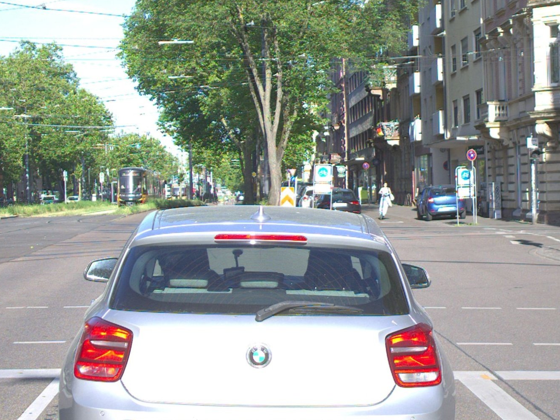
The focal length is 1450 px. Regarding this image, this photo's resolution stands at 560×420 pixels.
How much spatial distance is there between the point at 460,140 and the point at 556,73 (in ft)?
59.3

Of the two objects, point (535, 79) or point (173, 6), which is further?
point (173, 6)

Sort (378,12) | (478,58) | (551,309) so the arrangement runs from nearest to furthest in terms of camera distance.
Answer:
(551,309) < (378,12) < (478,58)

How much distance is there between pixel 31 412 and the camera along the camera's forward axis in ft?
31.7

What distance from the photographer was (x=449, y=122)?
7721 cm

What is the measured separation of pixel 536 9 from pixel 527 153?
7.42 meters

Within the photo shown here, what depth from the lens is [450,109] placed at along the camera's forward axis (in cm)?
7967

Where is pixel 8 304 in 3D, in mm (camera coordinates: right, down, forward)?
(-3408, 1176, 18144)

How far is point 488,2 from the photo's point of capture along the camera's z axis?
66.4m

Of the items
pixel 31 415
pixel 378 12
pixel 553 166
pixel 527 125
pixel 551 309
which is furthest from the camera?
pixel 378 12

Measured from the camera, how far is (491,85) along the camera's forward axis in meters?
66.3

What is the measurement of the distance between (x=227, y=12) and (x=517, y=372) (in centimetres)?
5185

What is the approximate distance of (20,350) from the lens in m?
13.2

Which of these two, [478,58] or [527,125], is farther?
[478,58]

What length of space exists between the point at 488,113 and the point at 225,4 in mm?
13493

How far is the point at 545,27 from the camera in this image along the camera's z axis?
52.9 m

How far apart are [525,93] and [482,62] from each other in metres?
11.0

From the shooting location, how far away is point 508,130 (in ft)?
193

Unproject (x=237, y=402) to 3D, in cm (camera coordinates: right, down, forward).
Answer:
(-18, 83, 630)

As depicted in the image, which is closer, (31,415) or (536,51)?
(31,415)

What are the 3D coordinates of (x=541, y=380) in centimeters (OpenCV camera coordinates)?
(206, 134, 1145)

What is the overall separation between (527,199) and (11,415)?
164 ft

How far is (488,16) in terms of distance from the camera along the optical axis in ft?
219
